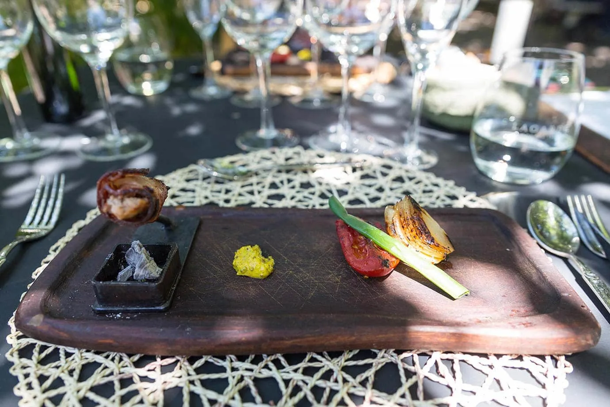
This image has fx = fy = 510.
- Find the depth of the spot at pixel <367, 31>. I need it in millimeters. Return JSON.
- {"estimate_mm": 520}
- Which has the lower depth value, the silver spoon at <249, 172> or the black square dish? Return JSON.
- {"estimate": "black square dish"}
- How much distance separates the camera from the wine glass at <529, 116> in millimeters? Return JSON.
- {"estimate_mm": 458}
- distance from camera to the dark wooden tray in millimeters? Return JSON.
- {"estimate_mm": 316}
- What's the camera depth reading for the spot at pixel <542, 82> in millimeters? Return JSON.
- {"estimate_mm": 438}
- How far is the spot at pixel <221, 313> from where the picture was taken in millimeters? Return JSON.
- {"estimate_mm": 300}
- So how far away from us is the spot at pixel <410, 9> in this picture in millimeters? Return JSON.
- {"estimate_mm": 475}
